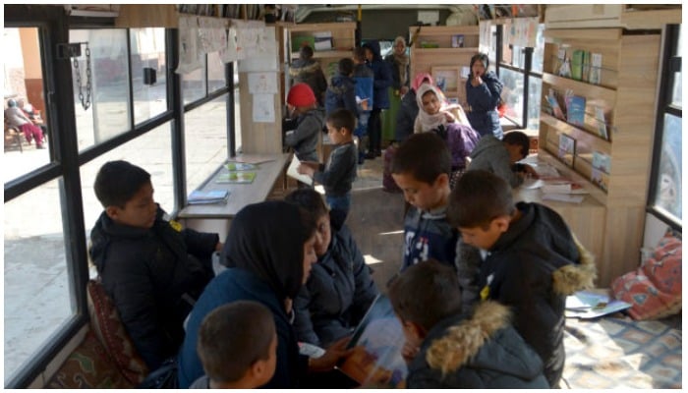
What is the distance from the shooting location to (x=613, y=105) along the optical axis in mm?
4312

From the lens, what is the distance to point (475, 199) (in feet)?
6.24

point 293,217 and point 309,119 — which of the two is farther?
point 309,119

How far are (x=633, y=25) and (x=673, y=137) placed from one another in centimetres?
144

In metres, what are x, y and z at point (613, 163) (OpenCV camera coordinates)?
(1.72, -0.21, 4.34)

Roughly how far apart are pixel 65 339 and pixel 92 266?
413 millimetres

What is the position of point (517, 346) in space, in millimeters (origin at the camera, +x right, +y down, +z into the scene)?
(407, 351, 1597)

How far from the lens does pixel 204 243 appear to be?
298 cm

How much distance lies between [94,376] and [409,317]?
1.45 metres

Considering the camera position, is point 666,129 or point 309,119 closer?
point 666,129

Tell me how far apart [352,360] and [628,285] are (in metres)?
2.49

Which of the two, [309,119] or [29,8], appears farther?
[309,119]

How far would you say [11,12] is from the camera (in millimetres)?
2203

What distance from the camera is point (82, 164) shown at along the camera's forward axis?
2.72 m

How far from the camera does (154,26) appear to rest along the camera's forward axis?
9.47ft

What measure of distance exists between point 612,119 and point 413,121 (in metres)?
2.67

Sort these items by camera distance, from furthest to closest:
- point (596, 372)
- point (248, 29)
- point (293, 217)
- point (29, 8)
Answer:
point (248, 29) → point (596, 372) → point (29, 8) → point (293, 217)

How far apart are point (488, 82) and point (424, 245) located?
201 inches

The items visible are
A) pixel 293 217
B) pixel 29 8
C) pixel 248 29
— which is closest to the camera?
pixel 293 217

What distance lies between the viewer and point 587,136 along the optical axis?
4855 mm

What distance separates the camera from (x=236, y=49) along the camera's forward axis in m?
4.88

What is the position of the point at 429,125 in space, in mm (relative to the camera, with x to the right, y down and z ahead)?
(700, -587, 5609)

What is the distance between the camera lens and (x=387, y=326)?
2.04 meters
